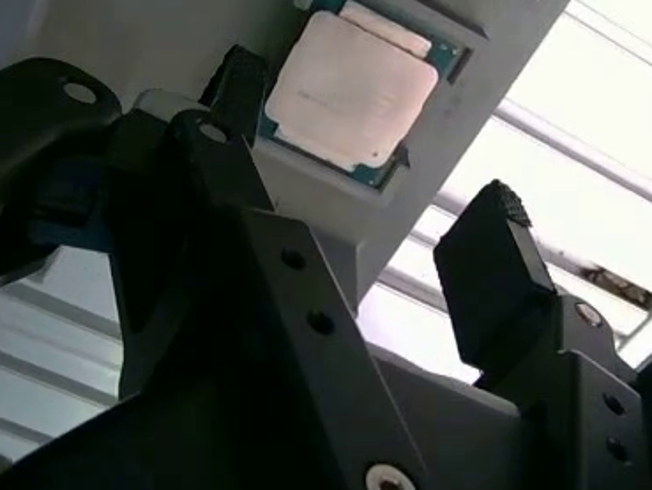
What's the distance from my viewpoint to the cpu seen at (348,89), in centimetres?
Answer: 20.7 centimetres or so.
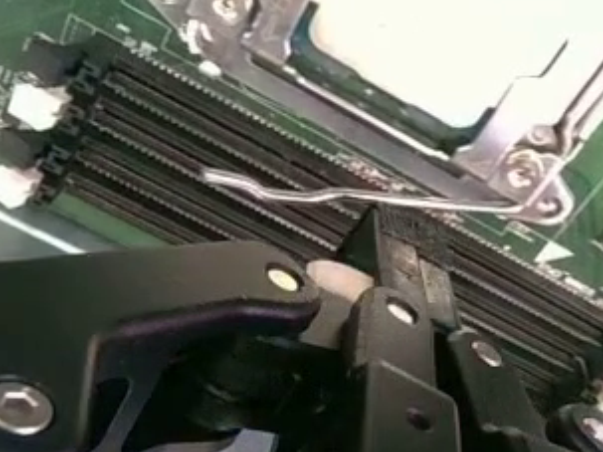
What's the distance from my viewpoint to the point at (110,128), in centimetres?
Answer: 17.8 centimetres or so.
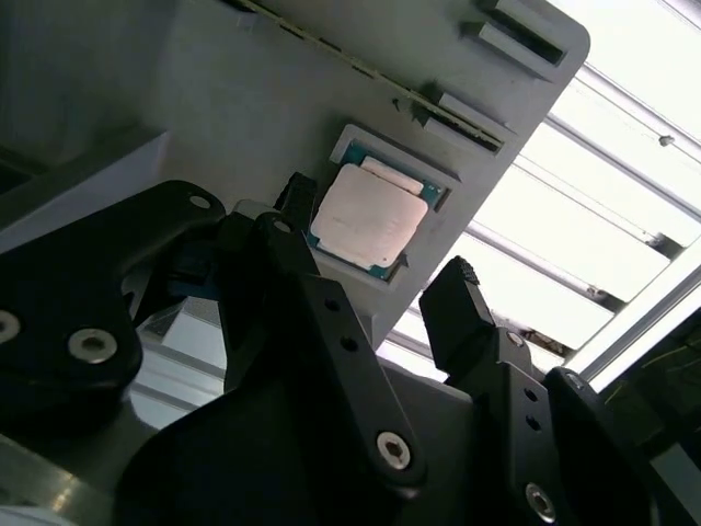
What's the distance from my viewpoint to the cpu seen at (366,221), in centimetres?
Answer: 19.4 centimetres or so.
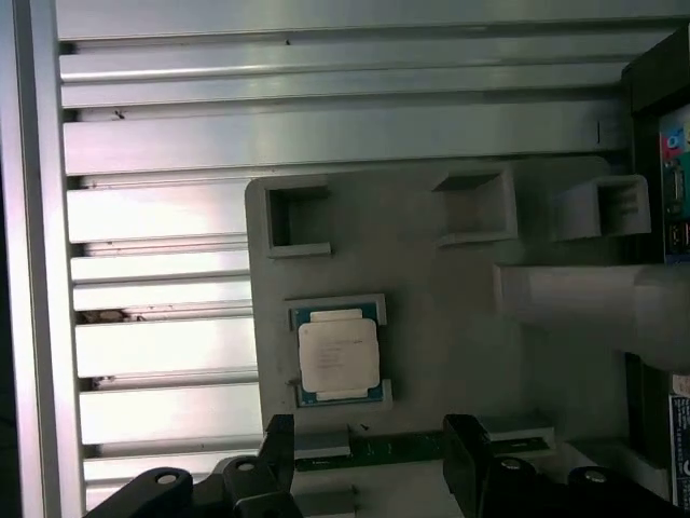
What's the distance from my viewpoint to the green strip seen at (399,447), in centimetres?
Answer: 23.9 centimetres or so.
